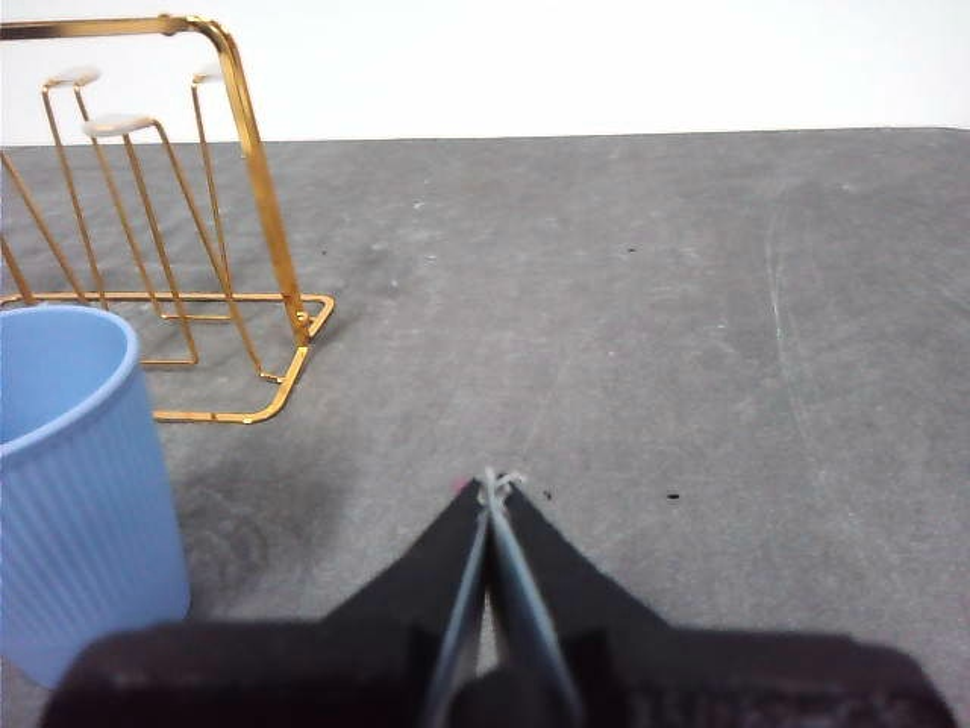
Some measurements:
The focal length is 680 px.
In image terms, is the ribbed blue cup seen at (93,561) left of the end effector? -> Yep.
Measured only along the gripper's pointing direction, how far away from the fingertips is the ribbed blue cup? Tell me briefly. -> About 5.1 cm.
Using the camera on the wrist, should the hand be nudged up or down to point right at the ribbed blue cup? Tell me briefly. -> Looks like down.
